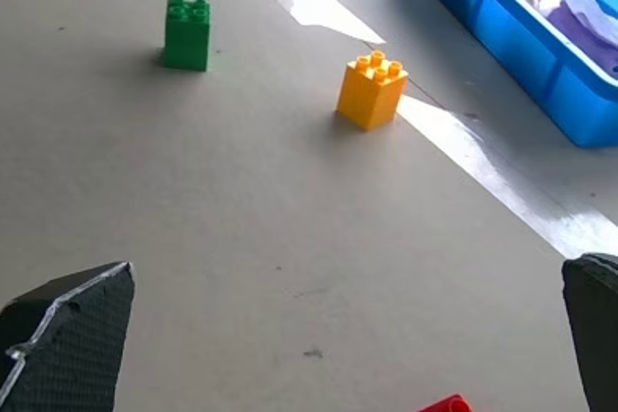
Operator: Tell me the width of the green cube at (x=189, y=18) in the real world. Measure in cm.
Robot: about 2.8 cm
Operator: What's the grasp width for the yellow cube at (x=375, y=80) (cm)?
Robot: about 3.7 cm
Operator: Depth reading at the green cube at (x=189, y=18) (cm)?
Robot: about 40.5 cm
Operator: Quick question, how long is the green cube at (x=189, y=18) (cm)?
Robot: about 4.5 cm
